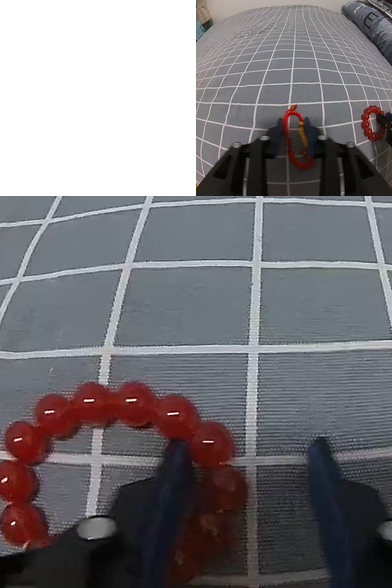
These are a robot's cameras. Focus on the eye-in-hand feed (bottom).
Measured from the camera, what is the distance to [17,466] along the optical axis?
0.374ft

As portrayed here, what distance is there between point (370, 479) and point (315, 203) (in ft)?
0.364

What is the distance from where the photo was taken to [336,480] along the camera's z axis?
0.090 meters

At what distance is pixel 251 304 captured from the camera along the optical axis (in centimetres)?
13.4

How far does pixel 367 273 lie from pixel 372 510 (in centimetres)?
9.0

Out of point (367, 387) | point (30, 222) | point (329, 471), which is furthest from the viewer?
point (30, 222)

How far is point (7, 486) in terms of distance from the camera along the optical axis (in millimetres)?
110

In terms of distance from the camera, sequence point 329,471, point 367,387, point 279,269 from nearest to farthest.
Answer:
1. point 329,471
2. point 367,387
3. point 279,269

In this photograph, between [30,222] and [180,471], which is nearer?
[180,471]

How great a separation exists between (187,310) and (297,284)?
3.9cm

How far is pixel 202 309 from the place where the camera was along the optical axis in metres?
0.135

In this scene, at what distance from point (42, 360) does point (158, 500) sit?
72 millimetres

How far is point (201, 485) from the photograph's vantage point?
0.108m

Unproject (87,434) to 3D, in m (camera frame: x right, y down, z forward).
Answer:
(-0.033, 0.013, 0.124)

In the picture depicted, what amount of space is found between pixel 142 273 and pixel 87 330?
0.029 metres

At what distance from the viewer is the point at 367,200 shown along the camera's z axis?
15.0cm

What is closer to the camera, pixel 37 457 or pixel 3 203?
pixel 37 457

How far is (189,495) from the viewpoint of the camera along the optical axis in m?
0.102

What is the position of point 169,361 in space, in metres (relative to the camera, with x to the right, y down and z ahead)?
(-0.008, -0.009, 0.129)

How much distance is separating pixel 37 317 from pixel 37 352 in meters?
0.014

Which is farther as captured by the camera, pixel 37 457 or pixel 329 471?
pixel 37 457

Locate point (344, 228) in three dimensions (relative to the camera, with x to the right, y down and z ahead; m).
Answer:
(0.057, -0.063, 0.144)

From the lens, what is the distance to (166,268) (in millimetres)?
144
